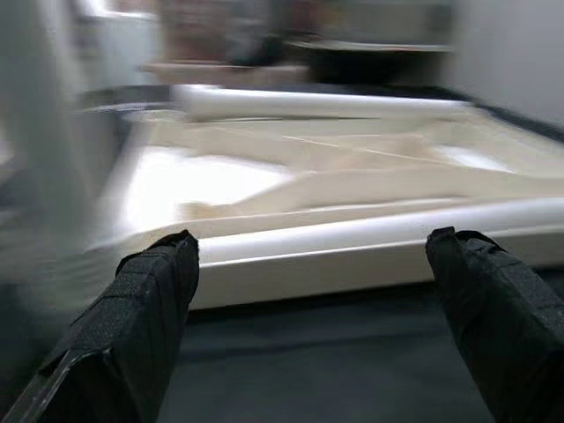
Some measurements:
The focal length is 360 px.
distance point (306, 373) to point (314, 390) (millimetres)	11
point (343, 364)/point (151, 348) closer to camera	point (151, 348)
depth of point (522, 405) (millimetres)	65
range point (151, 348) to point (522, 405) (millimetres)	71
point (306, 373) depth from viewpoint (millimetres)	191
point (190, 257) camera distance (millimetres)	98
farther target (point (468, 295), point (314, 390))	point (314, 390)
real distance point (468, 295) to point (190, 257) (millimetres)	70
